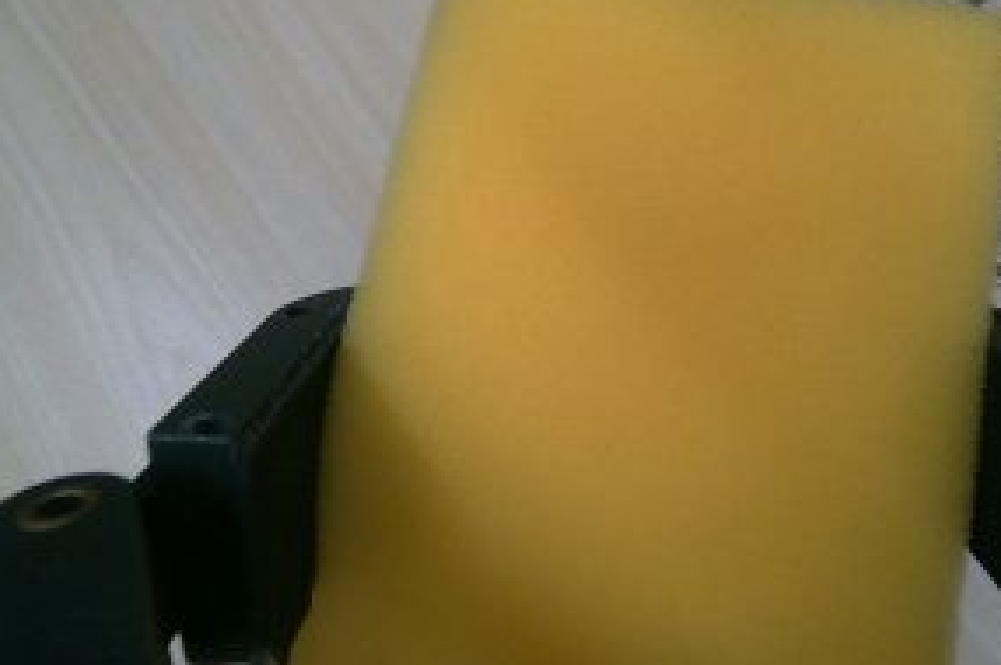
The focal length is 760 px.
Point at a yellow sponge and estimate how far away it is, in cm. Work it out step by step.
Location: (649, 453)
Edges: (354, 307), (979, 382)
Apparent span = √((979 - 354)² + (382 - 307)²) = 629 px
Real span ≈ 6.7 cm
Depth = focal length × real span / apparent span = 760 × 6.7 / 629 = 8.1 cm
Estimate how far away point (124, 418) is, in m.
0.201
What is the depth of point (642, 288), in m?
0.078
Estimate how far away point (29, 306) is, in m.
0.211
